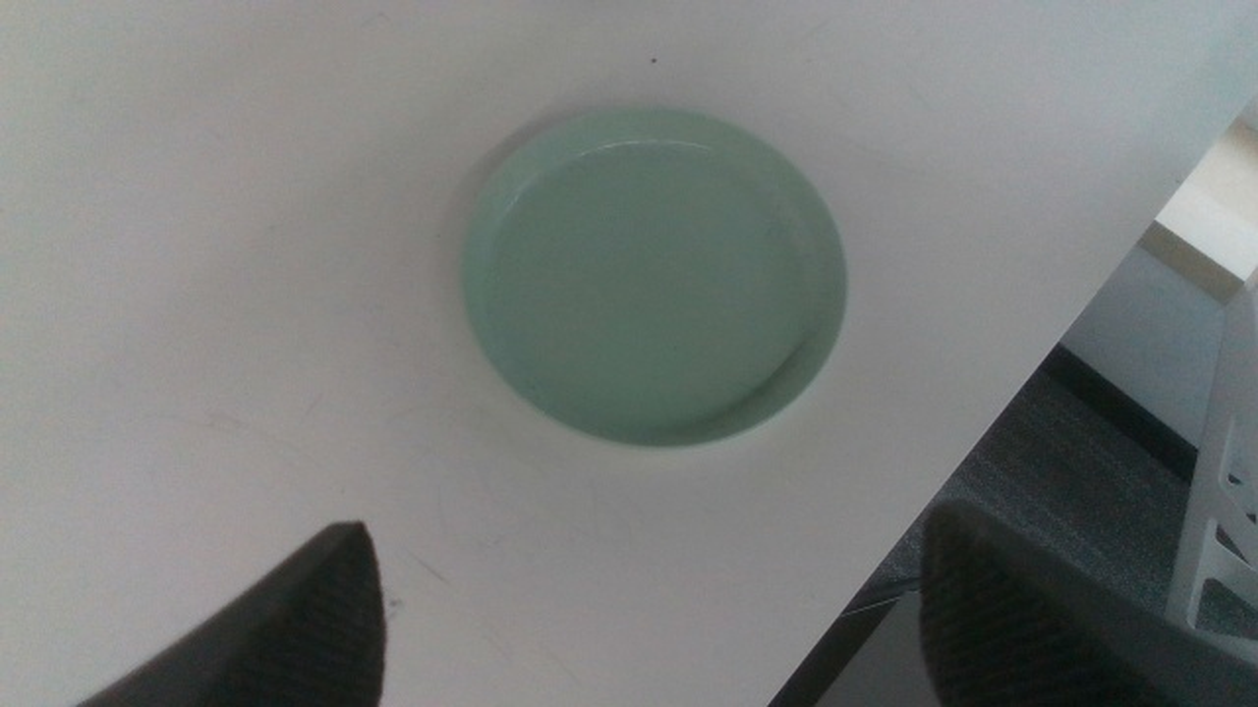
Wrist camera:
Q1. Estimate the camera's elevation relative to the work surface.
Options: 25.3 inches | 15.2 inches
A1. 15.2 inches

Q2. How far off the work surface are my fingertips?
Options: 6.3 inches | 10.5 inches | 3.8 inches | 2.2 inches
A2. 10.5 inches

